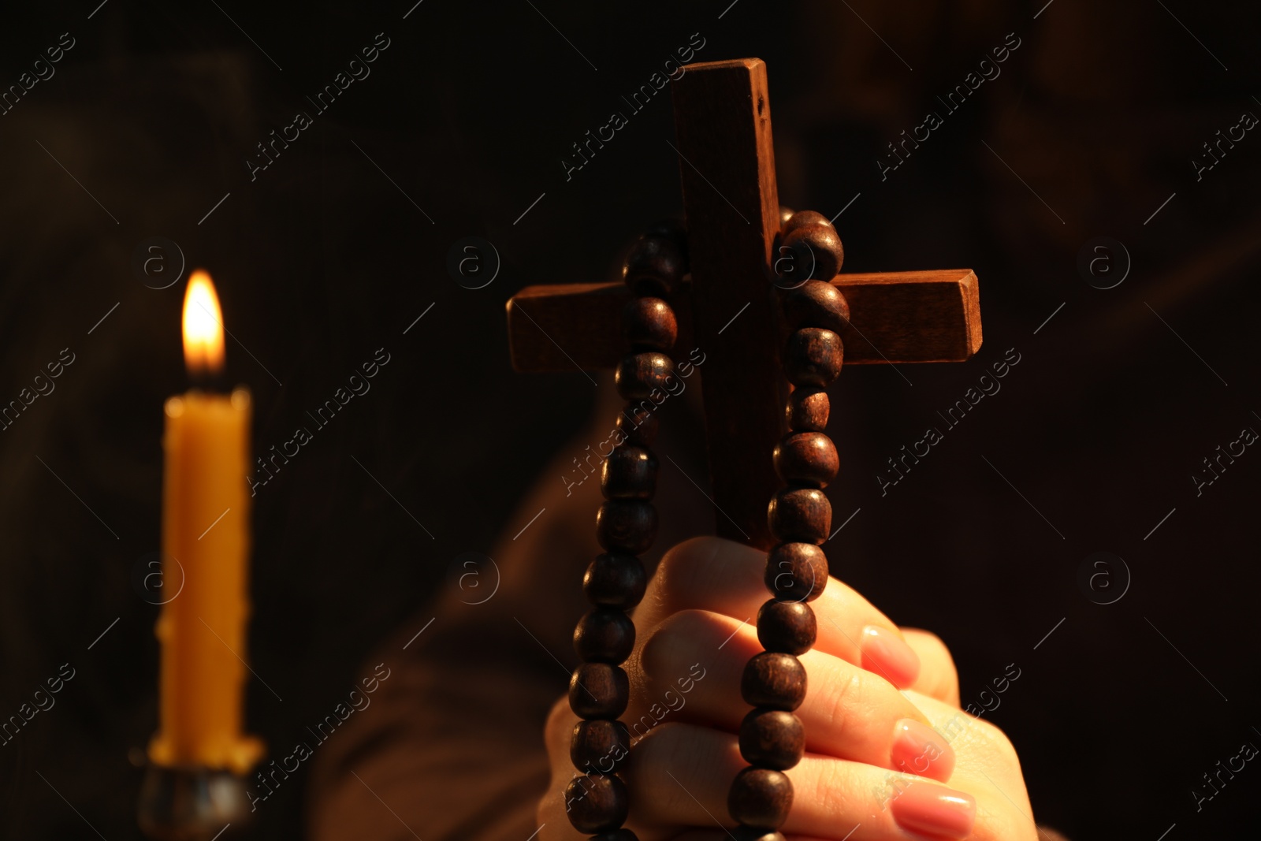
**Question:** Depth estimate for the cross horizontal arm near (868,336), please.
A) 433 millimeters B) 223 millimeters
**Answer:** B

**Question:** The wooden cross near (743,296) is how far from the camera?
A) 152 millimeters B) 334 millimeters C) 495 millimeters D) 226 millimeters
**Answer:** D

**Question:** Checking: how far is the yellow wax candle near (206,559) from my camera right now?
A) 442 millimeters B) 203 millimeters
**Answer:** B

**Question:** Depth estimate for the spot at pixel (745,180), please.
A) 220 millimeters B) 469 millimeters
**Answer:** A

